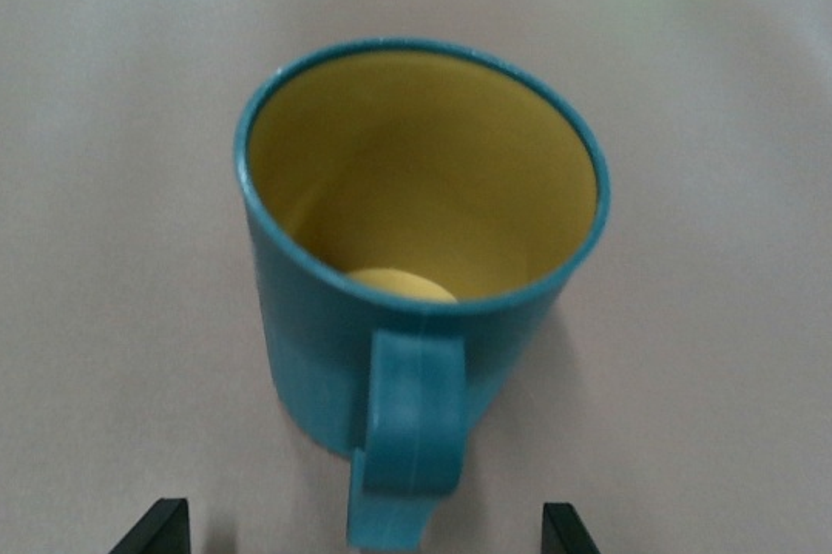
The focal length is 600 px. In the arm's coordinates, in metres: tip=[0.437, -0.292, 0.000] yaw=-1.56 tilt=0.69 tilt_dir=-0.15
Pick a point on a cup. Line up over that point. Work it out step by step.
Cup: pixel (426, 190)
Going straight down, the gripper lands at: (368, 512)
Error right in the image ~ 0.014 m
Error up in the image ~ 0.087 m
Image right, in the arm's axes = (cos(yaw), sin(yaw)) = (cos(-1.56), sin(-1.56)) = (0.011, -1.000)
Image up, in the arm's axes = (-sin(yaw), cos(yaw)) = (1.000, 0.011)
Move = error right * image right + error up * image up = 0.014 * (0.011, -1.000) + 0.087 * (1.000, 0.011) = (0.087, -0.013) m
Goal = tip + move = (0.437, -0.292) + (0.087, -0.013) = (0.524, -0.305) m
Length of the move = sqrt(0.087**2 + (-0.013)**2) = 0.088 m
Lined up already (within 0.02 m)? 0.088 >= 0.02, so no
